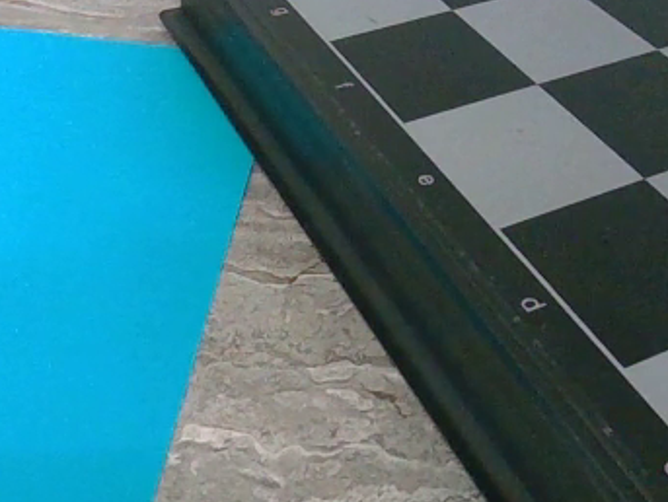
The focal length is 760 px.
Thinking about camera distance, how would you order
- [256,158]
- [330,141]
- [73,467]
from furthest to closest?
[256,158], [330,141], [73,467]

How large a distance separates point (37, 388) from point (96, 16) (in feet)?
0.564

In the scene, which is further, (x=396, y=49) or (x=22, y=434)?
(x=396, y=49)

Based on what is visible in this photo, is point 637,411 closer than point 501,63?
Yes

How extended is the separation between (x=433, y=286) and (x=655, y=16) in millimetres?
120

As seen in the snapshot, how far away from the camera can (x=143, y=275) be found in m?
0.205

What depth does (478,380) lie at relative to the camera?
164mm

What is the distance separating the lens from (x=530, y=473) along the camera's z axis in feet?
0.509

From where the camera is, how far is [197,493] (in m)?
0.163

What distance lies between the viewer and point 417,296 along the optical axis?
0.179 metres

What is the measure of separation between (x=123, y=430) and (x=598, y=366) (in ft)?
0.339

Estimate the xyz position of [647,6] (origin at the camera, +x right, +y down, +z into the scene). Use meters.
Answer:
(0.089, -0.070, 0.238)

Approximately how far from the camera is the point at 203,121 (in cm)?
25.4

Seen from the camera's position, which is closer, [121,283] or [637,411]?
[637,411]

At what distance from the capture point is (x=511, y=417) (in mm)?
156

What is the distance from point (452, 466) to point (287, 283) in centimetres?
6.6

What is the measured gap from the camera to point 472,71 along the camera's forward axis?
8.23 inches

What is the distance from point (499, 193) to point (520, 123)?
0.089 ft

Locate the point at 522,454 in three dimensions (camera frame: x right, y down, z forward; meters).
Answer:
(0.038, 0.041, 0.156)

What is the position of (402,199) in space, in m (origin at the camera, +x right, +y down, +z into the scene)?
(0.015, -0.011, 0.173)

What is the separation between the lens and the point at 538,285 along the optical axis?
15.8 cm

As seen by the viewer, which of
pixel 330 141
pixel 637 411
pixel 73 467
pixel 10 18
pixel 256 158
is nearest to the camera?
pixel 637 411

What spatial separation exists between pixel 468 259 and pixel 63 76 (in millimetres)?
173
